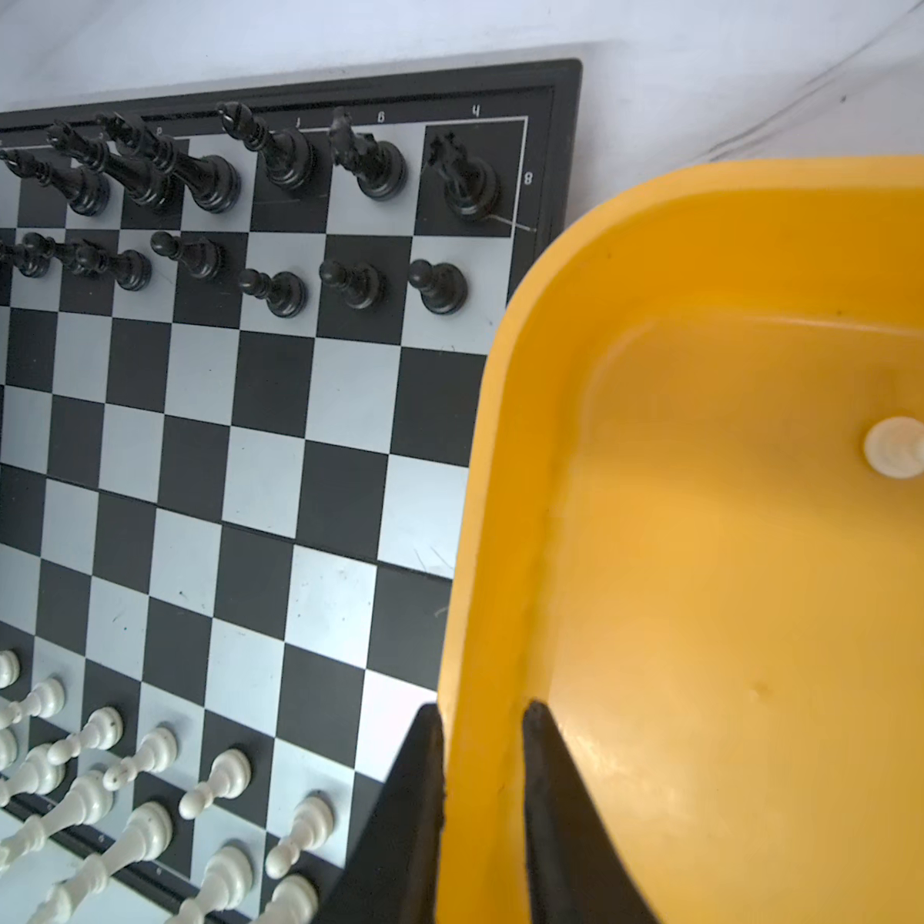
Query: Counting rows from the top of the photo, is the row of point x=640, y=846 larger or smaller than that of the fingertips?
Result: larger
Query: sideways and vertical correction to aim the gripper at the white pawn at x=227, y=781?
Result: 9.3 cm left, 10.9 cm down
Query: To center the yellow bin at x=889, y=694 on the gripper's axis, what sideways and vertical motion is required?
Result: 11.9 cm right, 4.0 cm down
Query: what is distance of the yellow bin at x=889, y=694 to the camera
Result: ~14.6 cm
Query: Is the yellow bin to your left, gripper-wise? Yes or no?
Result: no
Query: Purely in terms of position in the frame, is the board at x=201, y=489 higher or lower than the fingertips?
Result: higher
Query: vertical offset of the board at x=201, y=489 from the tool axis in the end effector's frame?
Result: 2.5 cm down
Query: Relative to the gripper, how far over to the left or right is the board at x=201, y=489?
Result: 10.9 cm left
